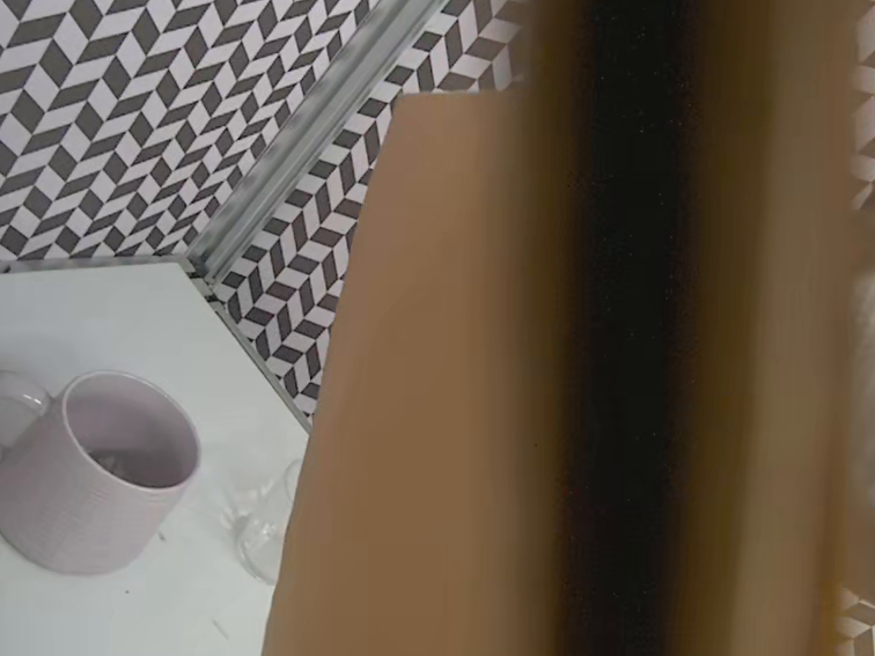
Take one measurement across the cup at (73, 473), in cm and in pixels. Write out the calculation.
Actual size ≈ 11.6 cm
Opposite edges: (72, 574), (74, 380)
Size in pixels = √((74 − 72)² + (574 − 380)²) = 194 px
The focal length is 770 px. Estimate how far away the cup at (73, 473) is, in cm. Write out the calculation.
Depth = focal length × actual size / size in pixels = 770 × 11.6 / 194 = 46.0 cm
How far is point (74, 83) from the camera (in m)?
0.526
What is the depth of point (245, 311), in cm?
81.6
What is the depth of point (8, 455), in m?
0.480
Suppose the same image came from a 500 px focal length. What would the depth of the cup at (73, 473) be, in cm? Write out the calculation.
Depth = focal length × actual size / size in pixels = 500 × 11.6 / 194 = 29.9 cm
